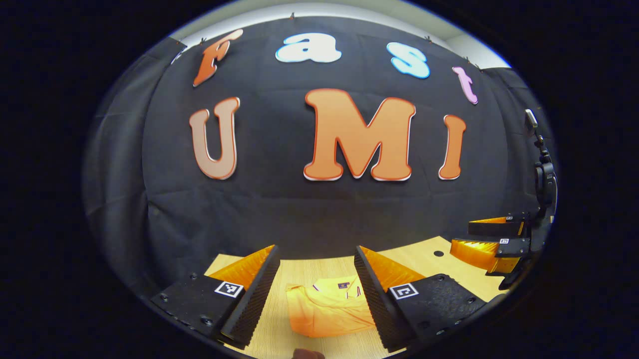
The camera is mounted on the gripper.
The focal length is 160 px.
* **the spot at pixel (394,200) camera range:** 0.52 metres
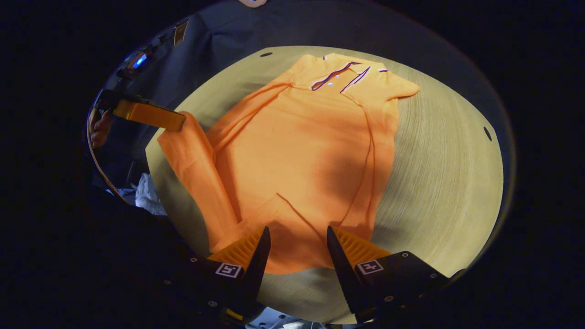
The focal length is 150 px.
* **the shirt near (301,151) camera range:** 0.18 metres
